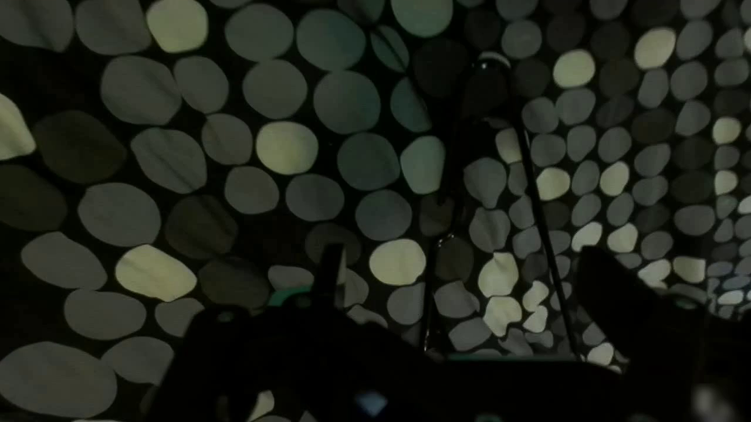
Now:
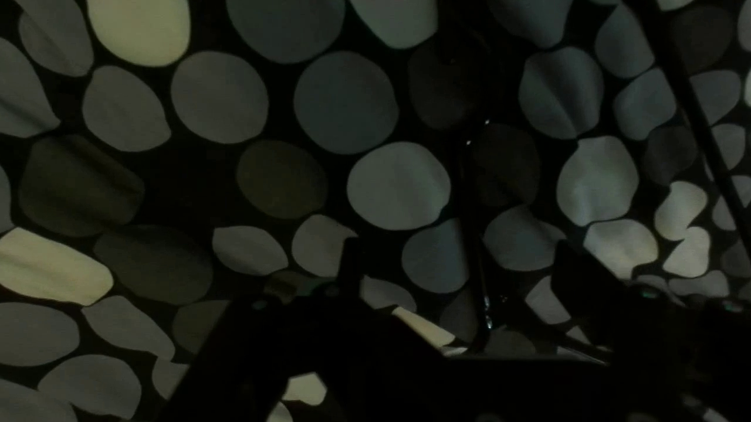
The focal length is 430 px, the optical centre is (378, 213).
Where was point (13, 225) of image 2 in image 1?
[145, 243]
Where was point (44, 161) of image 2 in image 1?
[187, 209]
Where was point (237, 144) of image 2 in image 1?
[312, 222]
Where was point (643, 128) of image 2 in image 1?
[524, 252]
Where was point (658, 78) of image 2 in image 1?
[534, 231]
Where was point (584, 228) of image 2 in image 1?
[488, 298]
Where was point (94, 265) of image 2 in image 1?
[189, 276]
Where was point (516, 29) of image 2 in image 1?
[476, 196]
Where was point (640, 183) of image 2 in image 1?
[519, 279]
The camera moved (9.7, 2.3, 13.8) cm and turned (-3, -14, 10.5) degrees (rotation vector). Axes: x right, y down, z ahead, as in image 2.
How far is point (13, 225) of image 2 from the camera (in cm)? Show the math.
Match in image 1: (145, 243)
Lens distortion: small
Without the rotation = (145, 243) rotated by (3, 14, -10.5) degrees = (274, 248)
Parallax in x = 274 - 13 = 261 px
Pixels from centre = 274 - 378 = -104 px
Depth = (focal length · move right - pixels from centre · move ahead) / parallax = (430 · 9.7 - (-104) · 13.8) / 261 = (4171 - (-1435.2)) / 261 = 5606.2 / 261 = 21.5 cm
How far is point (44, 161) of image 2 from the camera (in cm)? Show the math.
Match in image 1: (187, 209)
Lens distortion: small
Without the rotation = (187, 209) rotated by (3, 14, -10.5) degrees = (302, 211)
Parallax in x = 302 - 44 = 258 px
Pixels from centre = 302 - 378 = -76 px
Depth = (focal length · move right - pixels from centre · move ahead) / parallax = (430 · 9.7 - (-76) · 13.8) / 258 = (4171 - (-1048.8)) / 258 = 5219.8 / 258 = 20.2 cm
